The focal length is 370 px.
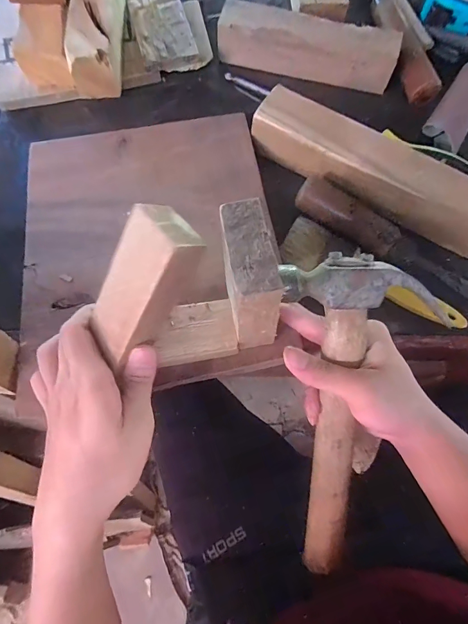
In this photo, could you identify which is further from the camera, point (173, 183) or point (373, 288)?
point (173, 183)

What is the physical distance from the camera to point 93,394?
23.6 centimetres

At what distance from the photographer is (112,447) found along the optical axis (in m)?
0.231

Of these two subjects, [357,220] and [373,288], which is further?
[357,220]

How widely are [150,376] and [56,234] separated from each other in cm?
16.6

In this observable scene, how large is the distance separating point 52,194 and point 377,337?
1.004 ft

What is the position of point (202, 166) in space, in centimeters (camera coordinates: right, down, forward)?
(-3.1, -14.3, 35.9)

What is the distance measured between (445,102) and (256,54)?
208 mm

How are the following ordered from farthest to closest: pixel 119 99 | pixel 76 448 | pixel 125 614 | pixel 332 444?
pixel 125 614 → pixel 119 99 → pixel 332 444 → pixel 76 448

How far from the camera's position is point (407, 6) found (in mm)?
422

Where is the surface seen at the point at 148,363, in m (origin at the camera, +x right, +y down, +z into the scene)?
(-0.060, 0.036, 0.256)

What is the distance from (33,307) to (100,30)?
0.281 meters

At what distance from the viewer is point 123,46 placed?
0.413m

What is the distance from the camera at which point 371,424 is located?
258 millimetres

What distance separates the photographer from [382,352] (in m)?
0.269

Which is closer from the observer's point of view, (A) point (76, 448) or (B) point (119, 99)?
(A) point (76, 448)

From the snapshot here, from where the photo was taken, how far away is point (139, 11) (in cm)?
41.6

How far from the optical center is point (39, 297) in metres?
0.318

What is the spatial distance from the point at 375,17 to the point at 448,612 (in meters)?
0.633

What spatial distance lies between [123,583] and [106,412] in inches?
32.33

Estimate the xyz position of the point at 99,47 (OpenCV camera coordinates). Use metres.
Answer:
(-0.130, -0.254, 0.354)

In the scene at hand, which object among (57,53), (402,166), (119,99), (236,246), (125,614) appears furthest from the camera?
(125,614)

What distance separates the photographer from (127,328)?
0.237 meters
